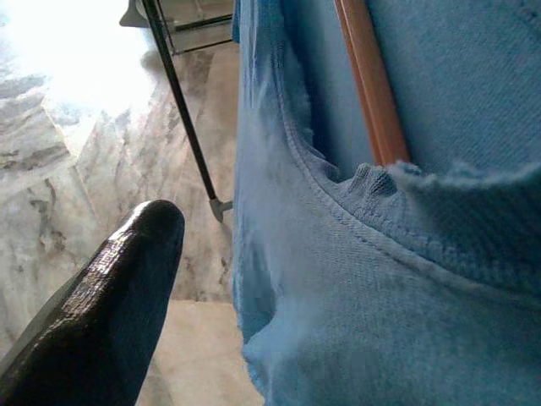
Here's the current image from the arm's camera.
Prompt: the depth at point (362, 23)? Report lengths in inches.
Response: Approximately 4 in.

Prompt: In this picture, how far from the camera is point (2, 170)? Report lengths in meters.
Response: 0.95 m, roughly.

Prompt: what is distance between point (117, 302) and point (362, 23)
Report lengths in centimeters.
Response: About 10 cm, straight-line.

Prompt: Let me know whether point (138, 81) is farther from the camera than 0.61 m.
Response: yes

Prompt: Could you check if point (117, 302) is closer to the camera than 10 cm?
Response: yes

